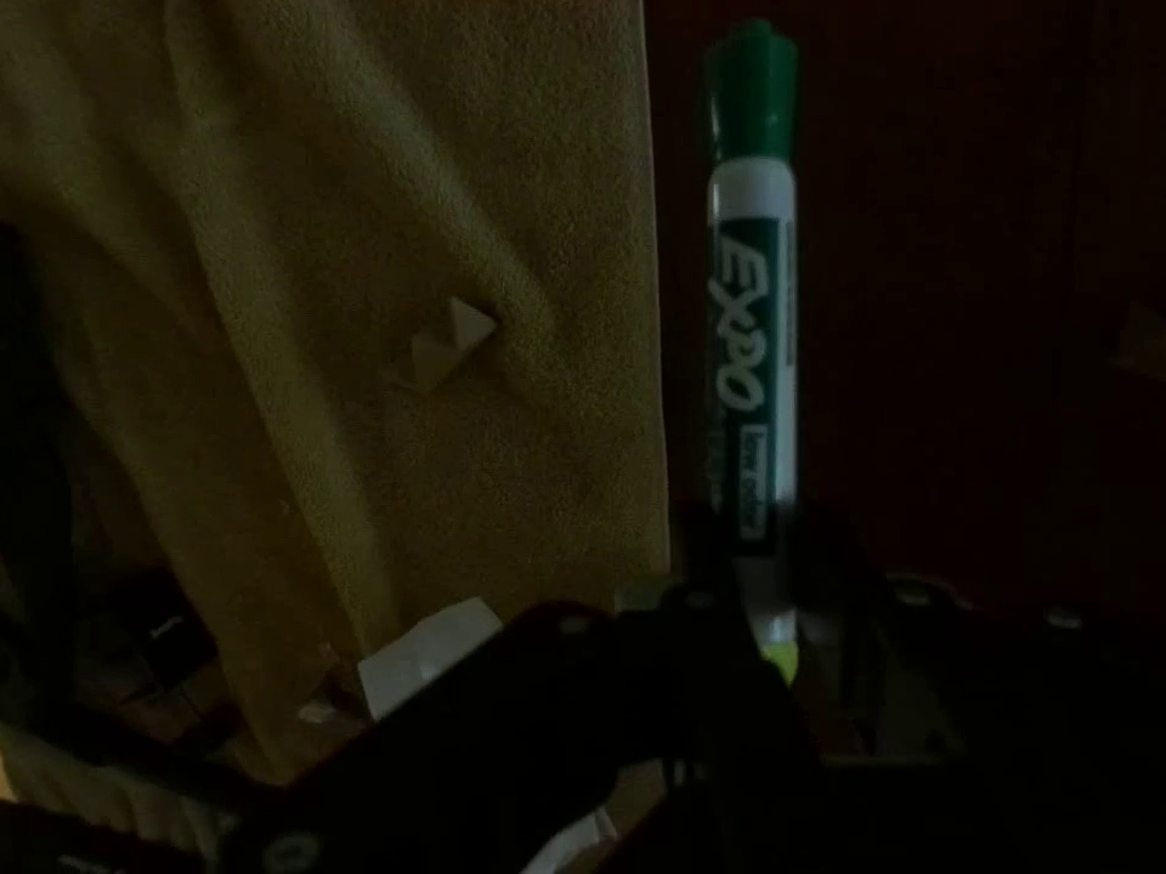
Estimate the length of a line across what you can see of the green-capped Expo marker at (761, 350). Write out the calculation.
Real size ≈ 1.7 cm
Edges: (707, 350), (795, 350)
Size in pixels = 795 - 707 = 88 px
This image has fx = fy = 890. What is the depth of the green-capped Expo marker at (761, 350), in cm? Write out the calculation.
Depth = focal length × real size / size in pixels = 890 × 1.7 / 88 = 17.2 cm
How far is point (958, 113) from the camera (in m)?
0.337
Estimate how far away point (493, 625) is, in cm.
47.3
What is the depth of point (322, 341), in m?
0.457
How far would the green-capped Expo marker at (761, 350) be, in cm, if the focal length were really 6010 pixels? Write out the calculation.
Depth = focal length × real size / size in pixels = 6010 × 1.7 / 88 = 116.1 cm
